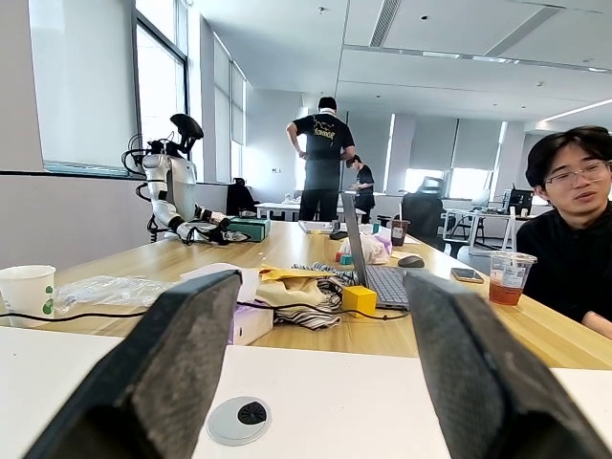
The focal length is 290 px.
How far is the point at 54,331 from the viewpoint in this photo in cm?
43.3

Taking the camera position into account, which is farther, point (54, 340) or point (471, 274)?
point (471, 274)

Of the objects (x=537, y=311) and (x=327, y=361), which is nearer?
(x=327, y=361)

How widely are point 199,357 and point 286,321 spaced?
0.46m

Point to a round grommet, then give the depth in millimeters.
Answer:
[237, 421], 282 millimeters

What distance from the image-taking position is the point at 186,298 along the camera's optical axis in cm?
6.8

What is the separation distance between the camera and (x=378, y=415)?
0.30 metres

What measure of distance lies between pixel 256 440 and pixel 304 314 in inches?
9.90

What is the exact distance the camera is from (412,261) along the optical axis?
948 mm

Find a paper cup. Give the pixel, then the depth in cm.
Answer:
(26, 288), 44.3 cm

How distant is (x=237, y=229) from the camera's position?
123.1 cm

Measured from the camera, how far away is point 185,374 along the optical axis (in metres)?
0.06

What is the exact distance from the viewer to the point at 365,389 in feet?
1.10

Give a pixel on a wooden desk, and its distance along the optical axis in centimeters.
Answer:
[288,335], 47.7 centimeters

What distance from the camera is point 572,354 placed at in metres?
0.46

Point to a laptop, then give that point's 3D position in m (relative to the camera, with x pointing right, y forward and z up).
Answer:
(386,287), at (0.175, 0.707, -0.087)

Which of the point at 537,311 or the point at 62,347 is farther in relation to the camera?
the point at 537,311

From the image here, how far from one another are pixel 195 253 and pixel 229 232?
0.832 feet

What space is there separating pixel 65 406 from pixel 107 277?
743 millimetres

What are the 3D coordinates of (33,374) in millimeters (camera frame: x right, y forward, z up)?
(-319, 324, -139)

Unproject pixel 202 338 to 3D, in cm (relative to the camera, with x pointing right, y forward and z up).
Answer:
(-2.8, 7.2, -2.2)
